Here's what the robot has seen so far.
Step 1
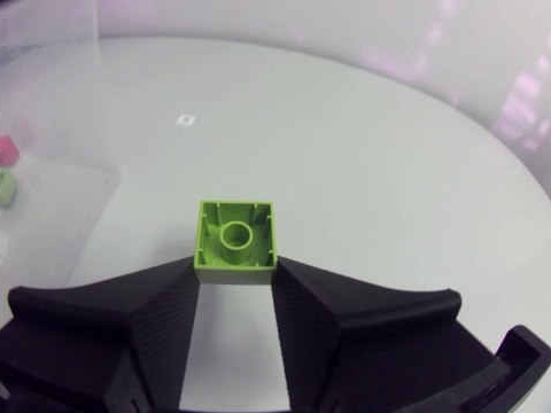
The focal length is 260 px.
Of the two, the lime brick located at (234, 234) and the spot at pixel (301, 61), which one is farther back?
spot at pixel (301, 61)
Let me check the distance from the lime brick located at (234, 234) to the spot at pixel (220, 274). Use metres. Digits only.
0.019
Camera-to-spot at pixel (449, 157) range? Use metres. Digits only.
0.287
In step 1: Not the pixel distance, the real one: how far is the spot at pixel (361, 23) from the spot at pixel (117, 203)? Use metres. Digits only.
0.450
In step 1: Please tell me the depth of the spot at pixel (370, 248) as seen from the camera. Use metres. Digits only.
0.191
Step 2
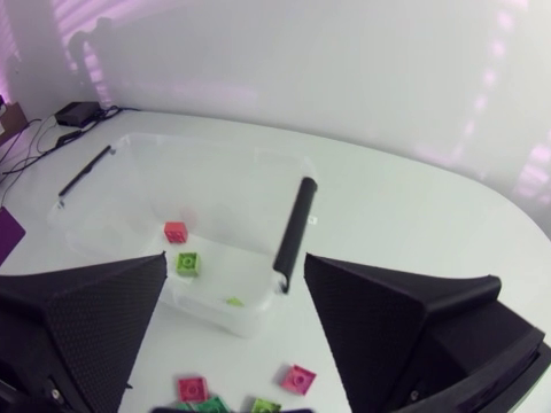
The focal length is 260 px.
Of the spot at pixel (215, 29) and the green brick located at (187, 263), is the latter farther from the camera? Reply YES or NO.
NO
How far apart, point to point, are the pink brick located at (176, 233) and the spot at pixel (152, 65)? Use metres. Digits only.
0.573
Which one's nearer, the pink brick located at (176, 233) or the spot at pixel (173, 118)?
pink brick located at (176, 233)
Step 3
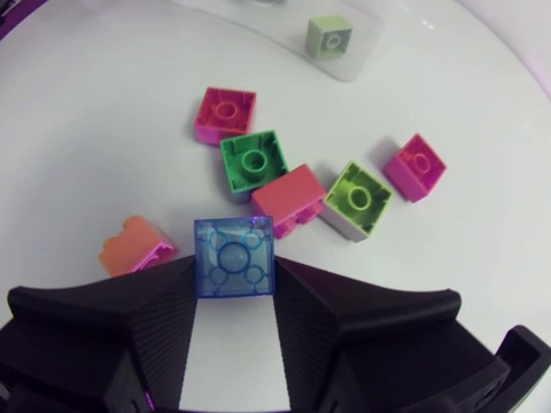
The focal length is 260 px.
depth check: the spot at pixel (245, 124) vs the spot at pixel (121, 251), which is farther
spot at pixel (245, 124)
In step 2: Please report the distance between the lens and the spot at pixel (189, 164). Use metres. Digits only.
0.330
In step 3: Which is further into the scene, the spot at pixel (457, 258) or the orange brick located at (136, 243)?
spot at pixel (457, 258)
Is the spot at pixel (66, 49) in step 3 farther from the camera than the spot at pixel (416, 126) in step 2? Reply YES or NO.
NO
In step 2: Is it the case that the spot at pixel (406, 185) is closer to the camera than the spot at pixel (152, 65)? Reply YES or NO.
YES
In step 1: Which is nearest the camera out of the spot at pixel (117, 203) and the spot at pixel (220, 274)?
spot at pixel (220, 274)
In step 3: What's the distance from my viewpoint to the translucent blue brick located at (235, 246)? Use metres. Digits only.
0.097
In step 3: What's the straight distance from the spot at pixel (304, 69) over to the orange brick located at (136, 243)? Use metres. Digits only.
0.174
